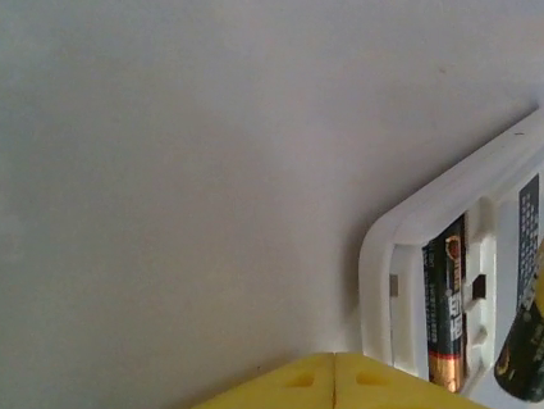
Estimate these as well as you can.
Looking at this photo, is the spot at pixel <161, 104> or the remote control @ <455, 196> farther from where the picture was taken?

The remote control @ <455, 196>.

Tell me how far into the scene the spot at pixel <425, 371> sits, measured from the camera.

Around 10.1 cm.

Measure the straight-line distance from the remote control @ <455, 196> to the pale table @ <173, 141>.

Around 6.5 cm.

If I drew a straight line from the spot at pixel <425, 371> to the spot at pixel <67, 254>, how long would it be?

Around 7.4 cm.

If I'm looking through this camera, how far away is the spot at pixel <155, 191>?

Around 6.7 cm.

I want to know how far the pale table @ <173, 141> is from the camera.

Around 6.8 cm.

